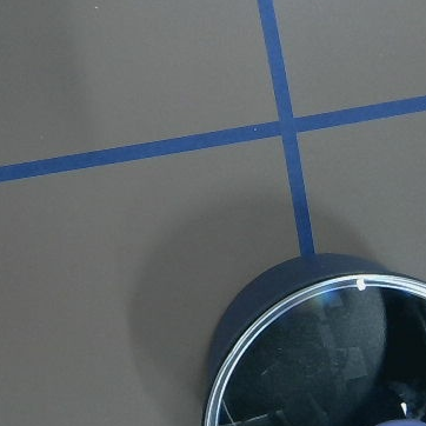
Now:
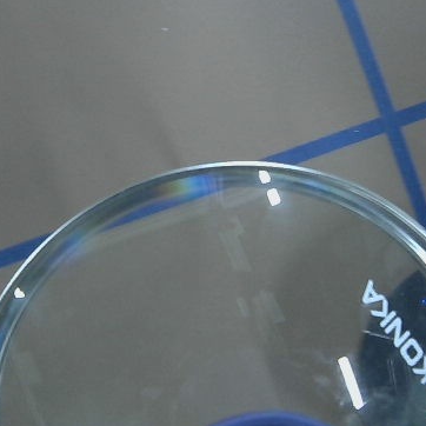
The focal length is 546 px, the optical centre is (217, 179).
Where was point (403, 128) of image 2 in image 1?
[297, 134]
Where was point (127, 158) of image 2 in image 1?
[44, 116]
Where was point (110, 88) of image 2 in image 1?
[38, 51]
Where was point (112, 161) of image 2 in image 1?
[30, 117]
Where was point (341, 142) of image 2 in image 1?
[240, 137]
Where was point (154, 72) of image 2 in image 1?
[81, 44]
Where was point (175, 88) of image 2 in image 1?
[98, 62]
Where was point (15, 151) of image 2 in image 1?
out of view
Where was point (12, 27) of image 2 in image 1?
out of view
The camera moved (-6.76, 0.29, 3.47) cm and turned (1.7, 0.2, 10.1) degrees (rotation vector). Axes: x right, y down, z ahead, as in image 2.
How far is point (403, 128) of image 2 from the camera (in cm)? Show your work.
Match in image 1: (297, 134)
Lens distortion: small
With the camera's turn undone = (297, 134) rotated by (-1.7, -0.2, -10.1) degrees = (287, 137)
Disparity in x = 287 - 403 = -116 px
Pixels from centre = 287 - 217 = 70 px
Depth = (focal length · move right - pixels from centre · move ahead) / disparity = (546 · (-6.76) - 70 · 3.47) / (-116) = (-3690.96 - 242.9) / (-116) = -3933.86 / (-116) = 33.9 cm
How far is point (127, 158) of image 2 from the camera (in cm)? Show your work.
Match in image 1: (44, 116)
Lens distortion: small
With the camera's turn undone = (44, 116) rotated by (-1.7, -0.2, -10.1) degrees = (35, 164)
Disparity in x = 35 - 127 = -92 px
Pixels from centre = 35 - 217 = -182 px
Depth = (focal length · move right - pixels from centre · move ahead) / disparity = (546 · (-6.76) - (-182) · 3.47) / (-92) = (-3690.96 - (-631.54)) / (-92) = -3059.42 / (-92) = 33.3 cm
